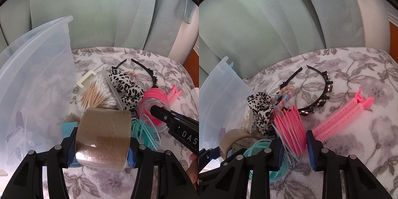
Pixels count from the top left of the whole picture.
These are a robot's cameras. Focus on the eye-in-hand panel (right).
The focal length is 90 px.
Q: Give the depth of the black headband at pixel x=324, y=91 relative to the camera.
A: 0.169 m
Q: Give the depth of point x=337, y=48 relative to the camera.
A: 0.234 m
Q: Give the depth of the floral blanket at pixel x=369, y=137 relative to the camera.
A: 0.095 m
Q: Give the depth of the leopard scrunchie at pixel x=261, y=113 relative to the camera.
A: 0.128 m
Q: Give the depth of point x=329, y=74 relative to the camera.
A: 0.198 m
